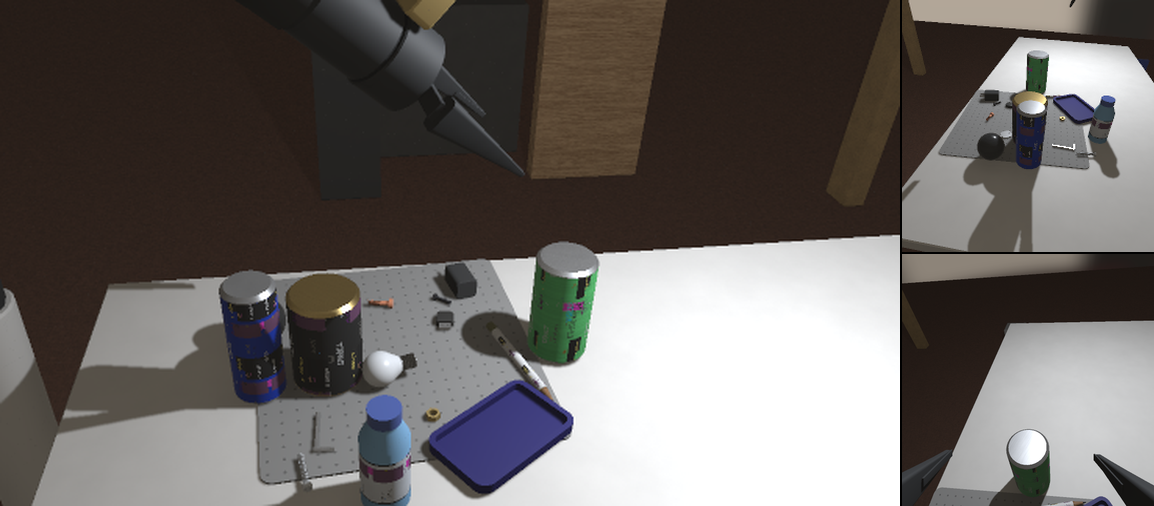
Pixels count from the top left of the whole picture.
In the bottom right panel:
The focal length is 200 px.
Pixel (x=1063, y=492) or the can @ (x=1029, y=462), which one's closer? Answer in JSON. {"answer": "can @ (x=1029, y=462)"}
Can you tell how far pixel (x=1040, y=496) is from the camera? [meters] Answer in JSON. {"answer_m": 0.364}
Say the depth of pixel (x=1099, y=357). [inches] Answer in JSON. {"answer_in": 25.7}
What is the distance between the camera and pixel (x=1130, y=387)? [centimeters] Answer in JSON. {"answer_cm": 54.4}
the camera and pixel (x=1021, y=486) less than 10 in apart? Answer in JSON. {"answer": false}
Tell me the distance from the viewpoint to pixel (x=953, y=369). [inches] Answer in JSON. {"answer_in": 77.7}
